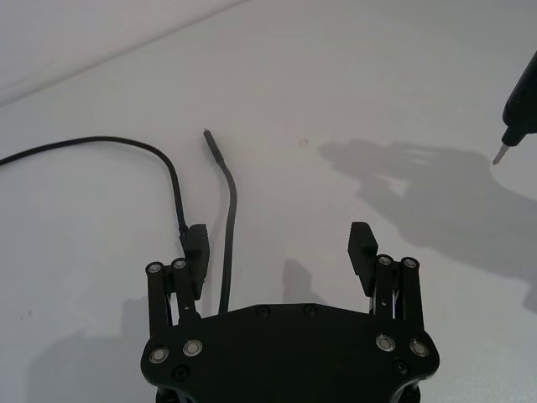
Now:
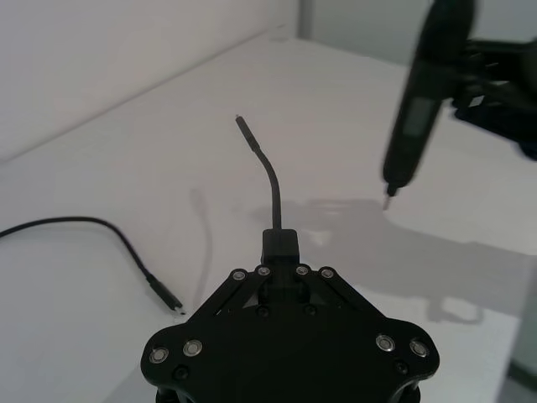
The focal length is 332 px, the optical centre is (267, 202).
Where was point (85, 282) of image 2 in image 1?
[139, 197]
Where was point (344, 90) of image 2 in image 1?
[458, 18]
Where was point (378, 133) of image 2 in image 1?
[496, 73]
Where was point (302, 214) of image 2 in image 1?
[381, 158]
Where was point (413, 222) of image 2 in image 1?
[525, 184]
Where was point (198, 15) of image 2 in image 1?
out of view
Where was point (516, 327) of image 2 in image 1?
out of view
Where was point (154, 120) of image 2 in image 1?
[230, 42]
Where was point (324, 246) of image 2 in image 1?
[401, 197]
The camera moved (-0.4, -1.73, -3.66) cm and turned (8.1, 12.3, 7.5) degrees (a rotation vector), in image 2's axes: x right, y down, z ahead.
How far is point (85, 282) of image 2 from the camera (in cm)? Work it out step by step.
Match in image 1: (139, 197)
Lens distortion: small
With the camera's turn undone = (139, 197) rotated by (-8.1, -12.3, -7.5) degrees = (50, 271)
Disparity in x = 50 - 85 = -35 px
Pixels from centre = 50 - 267 = -217 px
Depth = (focal length * move right - pixels from centre * move ahead) / disparity = (332 * (-0.4) - (-217) * (-3.66)) / (-35) = (-132.8 - 794.22) / (-35) = -927.02 / (-35) = 26.5 cm
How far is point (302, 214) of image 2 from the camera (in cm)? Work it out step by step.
Match in image 1: (381, 158)
Lens distortion: small
With the camera's turn undone = (381, 158) rotated by (-8.1, -12.3, -7.5) degrees = (302, 197)
Disparity in y = 197 - 214 = -17 px
Pixels from centre = 197 - 202 = -5 px
Depth = (focal length * move down - pixels from centre * move ahead) / disparity = (332 * (-1.73) - (-5) * (-3.66)) / (-17) = (-574.36 - 18.3) / (-17) = -592.66 / (-17) = 34.9 cm
